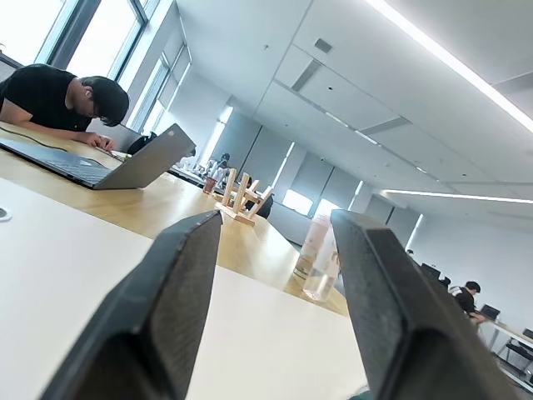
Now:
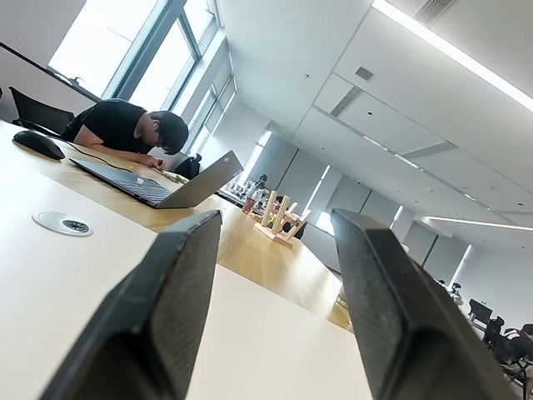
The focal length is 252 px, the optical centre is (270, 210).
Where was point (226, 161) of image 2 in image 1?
[171, 135]
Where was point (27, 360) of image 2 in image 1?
out of view
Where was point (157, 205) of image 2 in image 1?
[95, 185]
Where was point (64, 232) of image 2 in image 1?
out of view
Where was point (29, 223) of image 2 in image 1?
out of view
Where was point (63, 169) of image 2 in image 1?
out of view
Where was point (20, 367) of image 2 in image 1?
out of view
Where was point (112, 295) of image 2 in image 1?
on the gripper
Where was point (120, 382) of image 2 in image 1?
on the gripper
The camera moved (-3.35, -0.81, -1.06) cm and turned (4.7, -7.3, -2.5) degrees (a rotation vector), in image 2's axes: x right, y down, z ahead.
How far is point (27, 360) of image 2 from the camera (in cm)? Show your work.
In image 1: out of view, so can't triangulate
Depth by eye ≈ 14.1 cm
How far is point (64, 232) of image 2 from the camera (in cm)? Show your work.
In image 1: out of view, so can't triangulate
Depth by eye ≈ 26.9 cm
